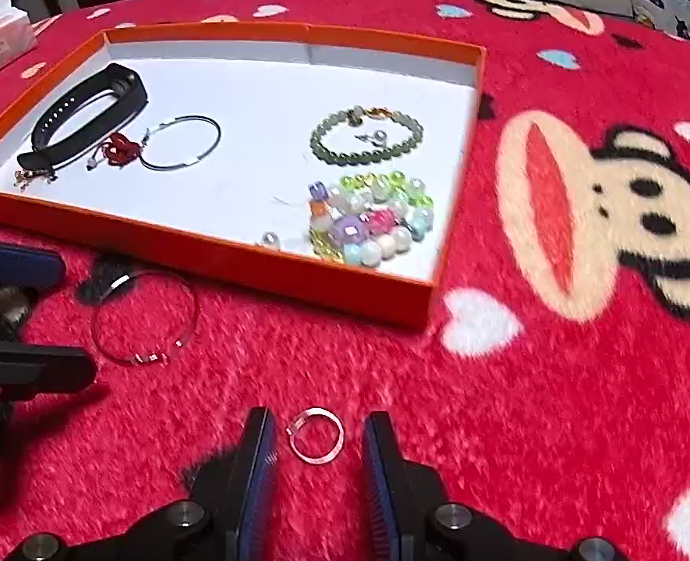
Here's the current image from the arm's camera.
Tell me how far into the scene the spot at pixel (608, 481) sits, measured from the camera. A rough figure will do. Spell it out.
five inches
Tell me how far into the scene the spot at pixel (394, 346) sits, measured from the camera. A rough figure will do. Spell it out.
seven inches
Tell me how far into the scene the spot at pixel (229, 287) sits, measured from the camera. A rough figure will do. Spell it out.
eight inches
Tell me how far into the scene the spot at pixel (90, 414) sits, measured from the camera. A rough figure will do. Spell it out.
six inches
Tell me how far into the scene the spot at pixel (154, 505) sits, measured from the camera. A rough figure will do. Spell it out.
five inches
